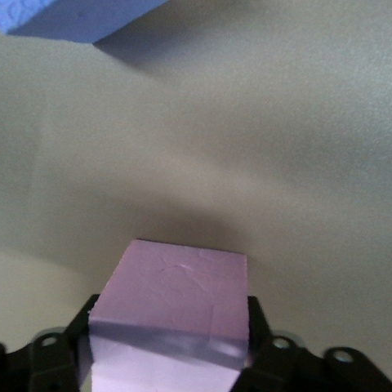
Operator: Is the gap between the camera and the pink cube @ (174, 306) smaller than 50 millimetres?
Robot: No
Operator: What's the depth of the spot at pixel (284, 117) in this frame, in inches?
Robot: The depth is 5.6 inches.
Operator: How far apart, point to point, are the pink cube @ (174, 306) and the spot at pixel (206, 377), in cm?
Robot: Just about 3.0 centimetres.
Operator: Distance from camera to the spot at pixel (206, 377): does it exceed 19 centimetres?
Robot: No
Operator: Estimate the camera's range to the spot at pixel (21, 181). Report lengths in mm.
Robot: Looks like 171 millimetres.
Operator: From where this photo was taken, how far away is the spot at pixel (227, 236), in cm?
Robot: Roughly 16.8 centimetres from the viewpoint.
